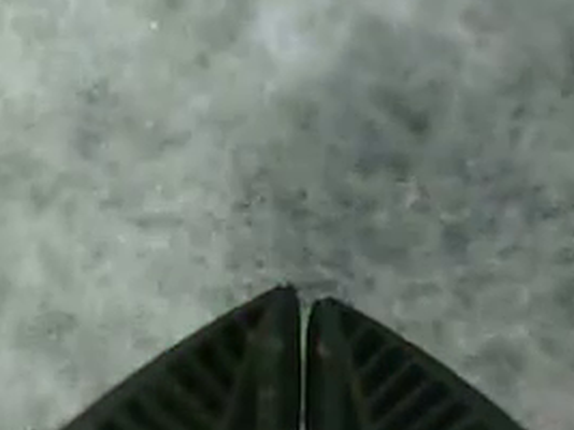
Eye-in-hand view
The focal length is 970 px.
[request] Tell me the distance between the surface at x=446, y=177 and the surface at x=420, y=26.
[reply] 2.0 cm
[request] Along the viewing direction, how far away is the surface at x=433, y=373?
[reply] 10.8 cm
[request] Estimate the true distance between the surface at x=433, y=373 and the surface at x=259, y=209.
[reply] 3.2 cm
[request] Next, the distance between the surface at x=536, y=218 and the surface at x=287, y=149.
[reply] 3.4 cm
[request] is the camera less than 9.4 cm away from the surface at x=420, y=26
Write 1 for yes and 0 for no.
[reply] 0
